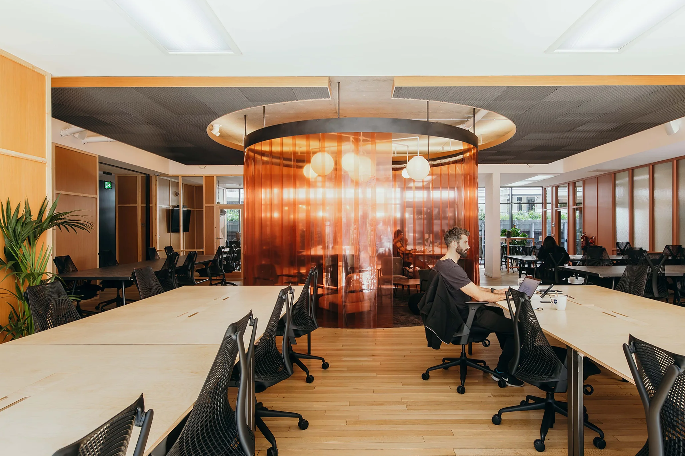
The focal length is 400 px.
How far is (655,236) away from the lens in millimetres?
9762

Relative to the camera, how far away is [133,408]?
1066 mm

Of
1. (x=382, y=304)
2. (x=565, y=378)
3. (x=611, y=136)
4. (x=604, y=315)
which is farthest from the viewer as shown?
(x=611, y=136)

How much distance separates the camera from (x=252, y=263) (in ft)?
20.8

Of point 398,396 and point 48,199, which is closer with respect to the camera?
point 398,396

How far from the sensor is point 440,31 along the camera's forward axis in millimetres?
3601

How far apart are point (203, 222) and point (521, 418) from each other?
12546 millimetres

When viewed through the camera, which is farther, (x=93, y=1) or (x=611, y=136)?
(x=611, y=136)

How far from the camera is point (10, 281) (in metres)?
4.30

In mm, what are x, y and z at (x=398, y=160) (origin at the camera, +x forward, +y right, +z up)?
(9203, 1300, 1547)

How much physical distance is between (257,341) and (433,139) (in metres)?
4.69

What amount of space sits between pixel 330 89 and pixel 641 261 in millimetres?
5651

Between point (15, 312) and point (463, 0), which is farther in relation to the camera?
point (15, 312)

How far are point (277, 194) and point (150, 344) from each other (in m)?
4.02

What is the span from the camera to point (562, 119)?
6635 millimetres

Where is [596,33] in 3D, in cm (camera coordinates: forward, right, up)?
(355, 230, 176)

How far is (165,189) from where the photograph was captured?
12330 millimetres

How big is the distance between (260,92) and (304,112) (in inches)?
83.8

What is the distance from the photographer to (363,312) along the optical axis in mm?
5785

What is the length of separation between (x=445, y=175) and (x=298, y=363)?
13.6 ft

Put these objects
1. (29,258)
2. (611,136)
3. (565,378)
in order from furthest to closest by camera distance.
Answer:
(611,136), (29,258), (565,378)

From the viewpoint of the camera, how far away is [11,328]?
406 cm

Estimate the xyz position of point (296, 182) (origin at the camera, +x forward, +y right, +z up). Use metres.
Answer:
(6.08, -0.69, 0.68)
